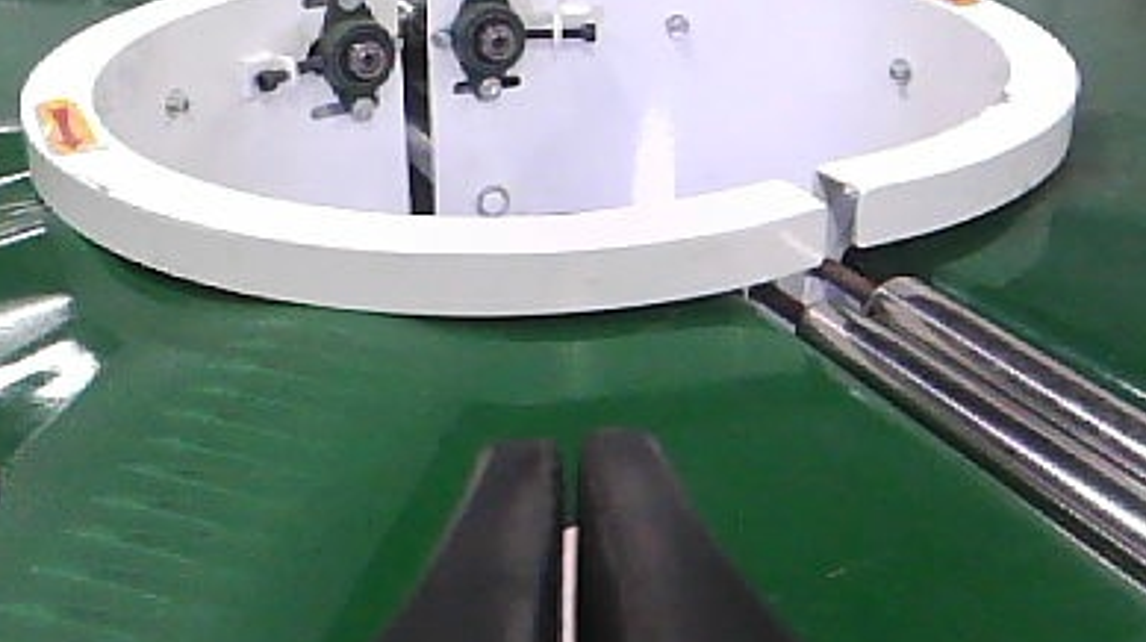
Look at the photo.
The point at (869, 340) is 0.0 centimetres above the work surface.
